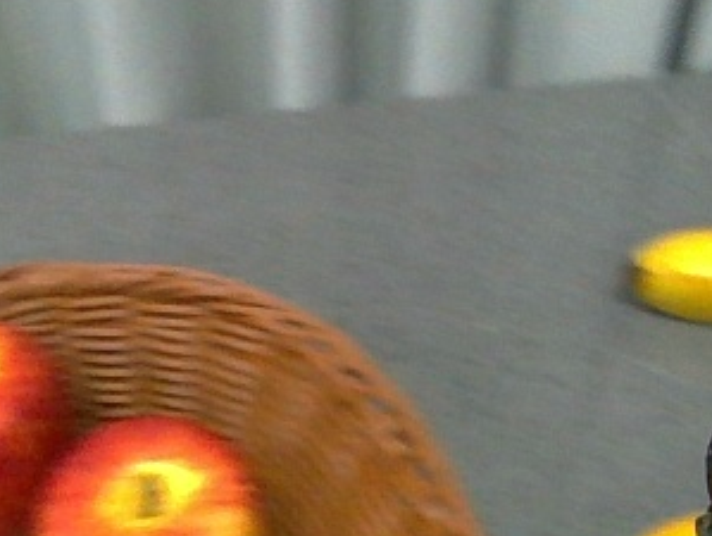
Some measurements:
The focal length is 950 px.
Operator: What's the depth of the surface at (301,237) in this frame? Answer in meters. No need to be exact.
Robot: 0.48 m
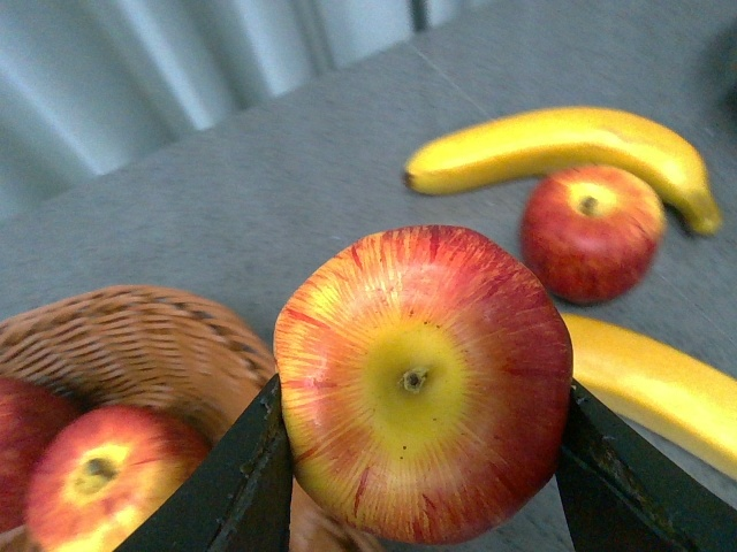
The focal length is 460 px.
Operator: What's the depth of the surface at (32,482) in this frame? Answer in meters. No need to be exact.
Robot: 0.19 m
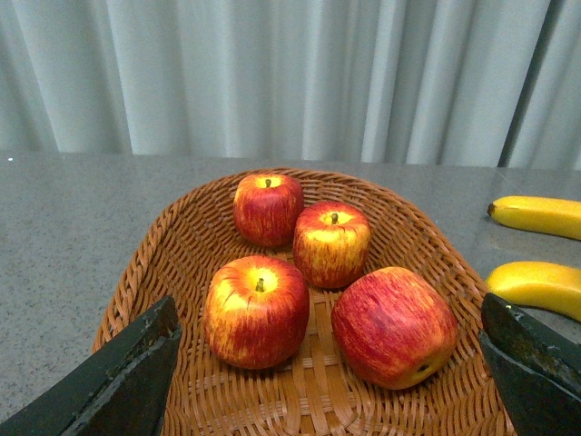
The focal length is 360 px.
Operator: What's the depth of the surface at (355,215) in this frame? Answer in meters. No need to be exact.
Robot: 0.32 m
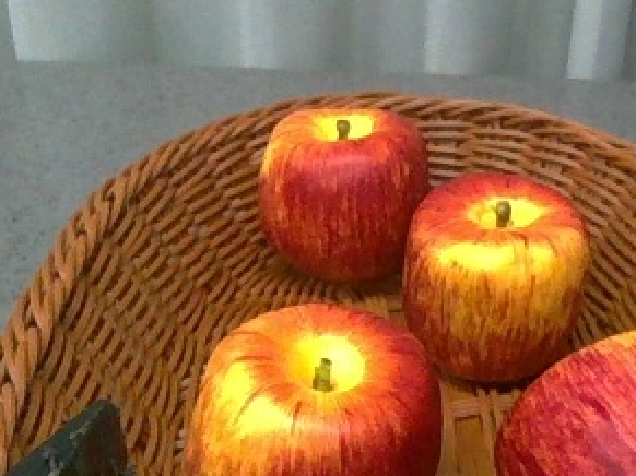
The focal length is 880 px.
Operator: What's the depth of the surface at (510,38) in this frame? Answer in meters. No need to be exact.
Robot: 0.63 m
